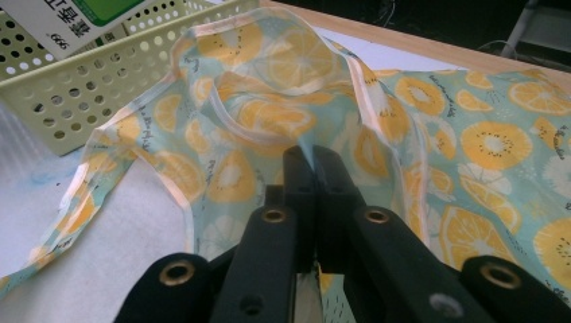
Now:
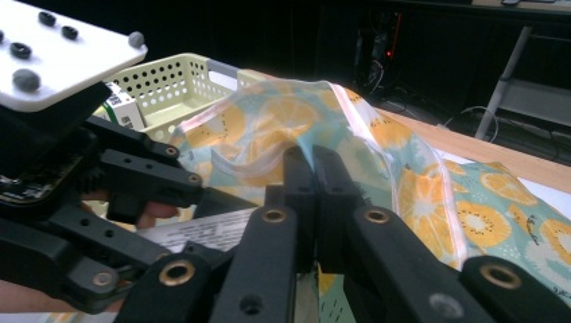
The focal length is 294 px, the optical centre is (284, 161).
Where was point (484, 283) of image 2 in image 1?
on the gripper
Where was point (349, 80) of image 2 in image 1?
[358, 16]
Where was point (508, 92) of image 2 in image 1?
[533, 21]
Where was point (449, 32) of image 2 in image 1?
out of view
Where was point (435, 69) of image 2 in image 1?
[453, 0]
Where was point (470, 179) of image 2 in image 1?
[497, 93]
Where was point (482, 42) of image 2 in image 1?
out of view
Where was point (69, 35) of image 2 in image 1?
out of view
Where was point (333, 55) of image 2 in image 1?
out of view
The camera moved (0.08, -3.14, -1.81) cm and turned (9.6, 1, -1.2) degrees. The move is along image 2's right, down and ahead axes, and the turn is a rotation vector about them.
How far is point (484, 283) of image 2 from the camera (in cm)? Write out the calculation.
In image 1: it moves with the camera, so can't triangulate
Depth by eye ≈ 5.3 cm
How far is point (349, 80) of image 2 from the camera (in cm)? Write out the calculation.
In image 1: (358, 16)
Lens distortion: small
Without the rotation = (358, 16) rotated by (-9.6, -1, 1.2) degrees = (350, 75)
Disparity in y = 75 − 80 = -5 px, too small to triangulate
Depth by eye ≈ 169.2 cm
